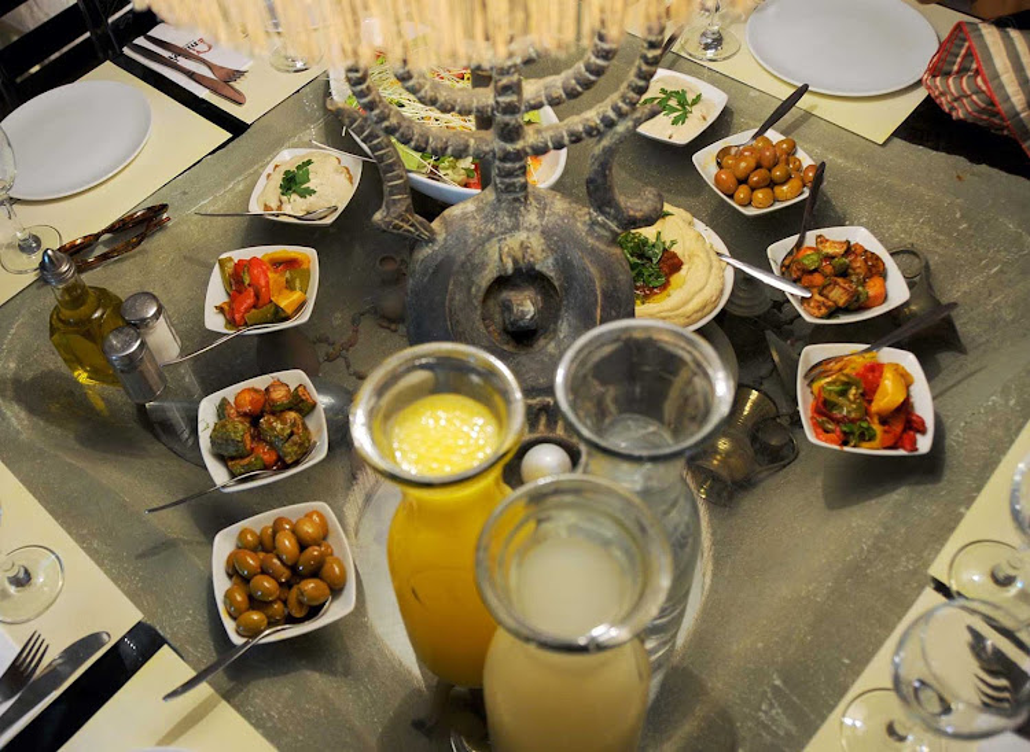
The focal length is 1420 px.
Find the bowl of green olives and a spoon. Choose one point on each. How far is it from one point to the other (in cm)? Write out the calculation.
Bowl of green olives: pixel (282, 572), depth ≈ 112.5 cm
Spoon: pixel (231, 482), depth ≈ 120.2 cm
Offset in the image plane ≈ 8.6 cm
Depth offset = 120.2 - 112.5 = 7.7 cm
Total distance = sqrt(offset in the image plane^2 + depth offset^2) = sqrt(8.6^2 + 7.7^2) = 11.5 cm
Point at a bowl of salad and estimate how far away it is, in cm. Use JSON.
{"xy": [449, 168], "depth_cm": 141.8}
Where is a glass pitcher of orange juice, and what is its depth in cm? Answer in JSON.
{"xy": [441, 487], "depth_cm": 87.1}
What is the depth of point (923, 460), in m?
1.21
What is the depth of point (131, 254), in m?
1.39
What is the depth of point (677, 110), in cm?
145.4
